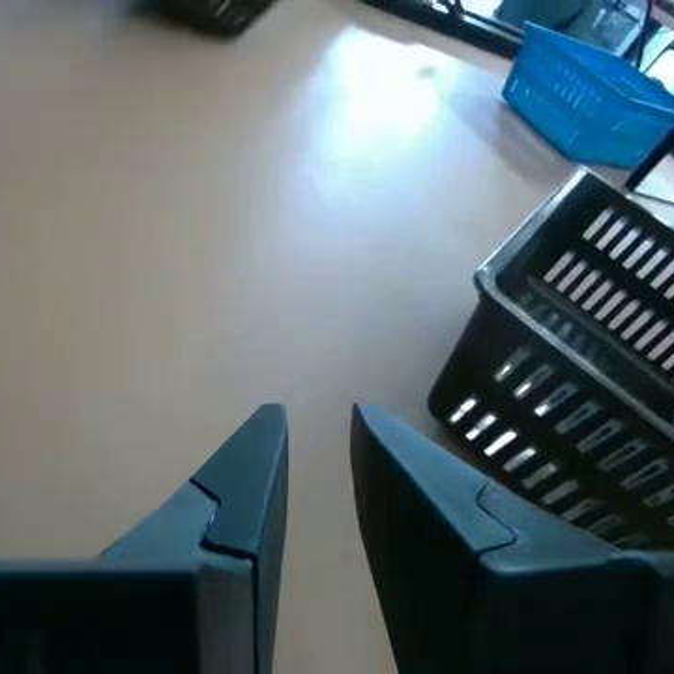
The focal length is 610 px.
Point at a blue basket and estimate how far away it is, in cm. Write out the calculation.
Position in the image: (601, 111)
Opposite edges: (516, 63), (655, 143)
Span in the image = √((655 − 516)² + (143 − 63)²) = 160 px
Real span ≈ 12.2 cm
Distance = focal length × real span ÷ span in the image = 610 × 12.2 ÷ 160 = 46.5 cm
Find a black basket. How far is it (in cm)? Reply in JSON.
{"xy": [650, 324], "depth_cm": 25.8}
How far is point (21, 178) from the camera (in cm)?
19.1
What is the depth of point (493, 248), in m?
0.297
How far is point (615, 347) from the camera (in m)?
0.266
